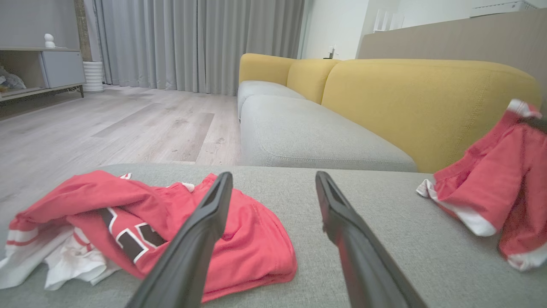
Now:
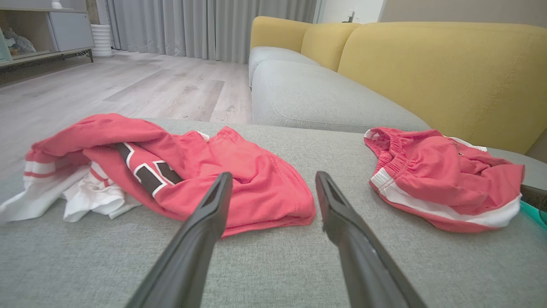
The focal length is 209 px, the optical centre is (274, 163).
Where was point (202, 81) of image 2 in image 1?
[192, 113]
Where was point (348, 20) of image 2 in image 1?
[329, 57]
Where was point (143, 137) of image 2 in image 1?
[126, 201]
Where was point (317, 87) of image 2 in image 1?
[302, 123]
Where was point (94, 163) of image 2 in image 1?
[77, 228]
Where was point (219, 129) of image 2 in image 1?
[204, 176]
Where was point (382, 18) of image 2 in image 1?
[359, 54]
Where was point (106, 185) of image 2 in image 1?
[88, 249]
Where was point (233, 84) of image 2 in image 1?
[223, 116]
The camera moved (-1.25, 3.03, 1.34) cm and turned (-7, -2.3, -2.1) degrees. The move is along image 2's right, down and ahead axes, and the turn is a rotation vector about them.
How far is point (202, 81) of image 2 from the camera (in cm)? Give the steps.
Same point in image 1: (192, 113)
Lens distortion: small
Without the rotation = (192, 113) rotated by (7, 2.3, 2.1) degrees = (201, 83)
Parallax in y = 83 - 81 = 2 px, too small to triangulate
Depth by eye ≈ 208.7 cm
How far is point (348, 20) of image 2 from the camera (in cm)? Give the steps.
Same point in image 1: (329, 57)
Lens distortion: small
Without the rotation = (329, 57) rotated by (7, 2.3, 2.1) degrees = (347, 23)
Parallax in y = 23 - 20 = 3 px, too small to triangulate
Depth by eye ≈ 203.5 cm
